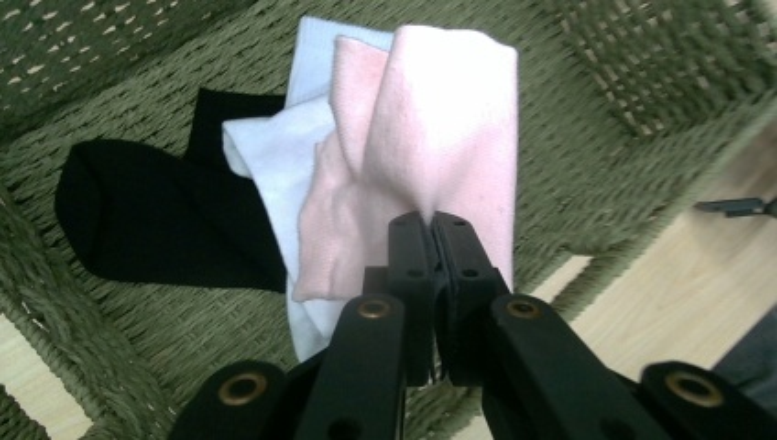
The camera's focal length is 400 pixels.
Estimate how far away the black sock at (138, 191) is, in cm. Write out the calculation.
Real size ≈ 10.5 cm
Edge pixels: (57, 191), (255, 191)
Apparent size = 255 - 57 = 198 px
Depth = focal length × real size / apparent size = 400 × 10.5 / 198 = 21.2 cm
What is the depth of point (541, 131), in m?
0.30
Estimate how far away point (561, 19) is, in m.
0.30
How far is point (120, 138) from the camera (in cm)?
23.6
